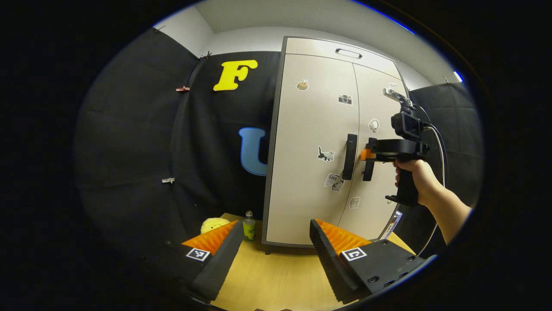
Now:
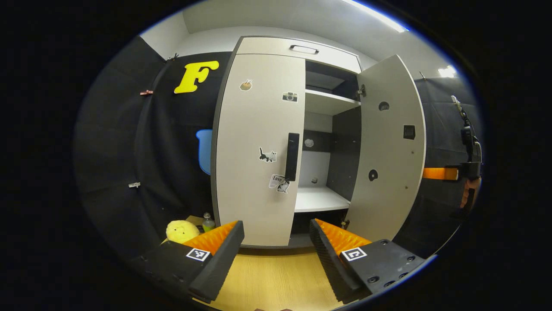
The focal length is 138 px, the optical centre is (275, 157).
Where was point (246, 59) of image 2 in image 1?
[297, 59]
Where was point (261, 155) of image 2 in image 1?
[320, 154]
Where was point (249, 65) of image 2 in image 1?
[301, 65]
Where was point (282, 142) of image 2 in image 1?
[340, 142]
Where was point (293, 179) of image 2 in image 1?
[349, 178]
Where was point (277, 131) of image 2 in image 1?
[334, 131]
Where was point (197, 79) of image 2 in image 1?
[237, 77]
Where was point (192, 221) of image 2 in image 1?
[229, 219]
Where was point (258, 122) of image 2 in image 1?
[317, 121]
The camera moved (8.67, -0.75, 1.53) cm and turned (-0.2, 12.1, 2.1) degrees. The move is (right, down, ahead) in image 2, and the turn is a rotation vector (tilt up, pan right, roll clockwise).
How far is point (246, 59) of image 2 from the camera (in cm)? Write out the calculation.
In image 1: (297, 59)
Lens distortion: too large to triangulate
Depth ≈ 36.4 cm
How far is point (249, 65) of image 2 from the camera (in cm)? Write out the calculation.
In image 1: (301, 65)
Lens distortion: too large to triangulate
Depth ≈ 36.7 cm
